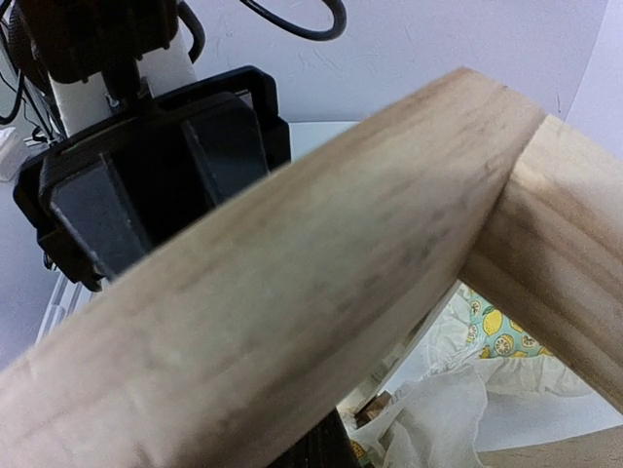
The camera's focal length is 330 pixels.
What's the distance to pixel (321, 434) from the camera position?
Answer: About 0.066 m
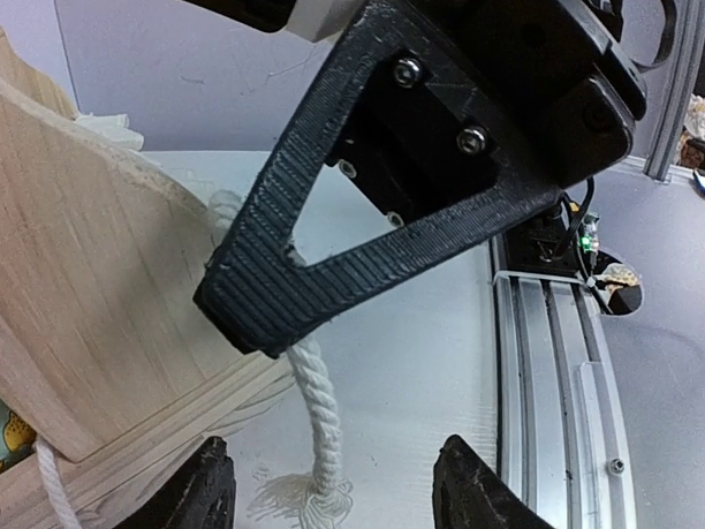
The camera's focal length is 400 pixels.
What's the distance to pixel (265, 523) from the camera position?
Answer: About 0.191 m
